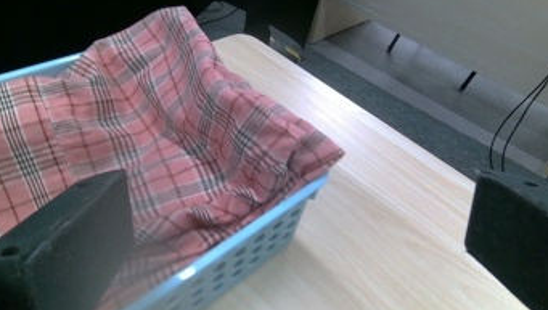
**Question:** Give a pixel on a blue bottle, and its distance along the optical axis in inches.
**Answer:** I can't tell, because I don't see any blue bottle.

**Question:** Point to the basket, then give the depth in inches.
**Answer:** [249, 254], 8.5 in

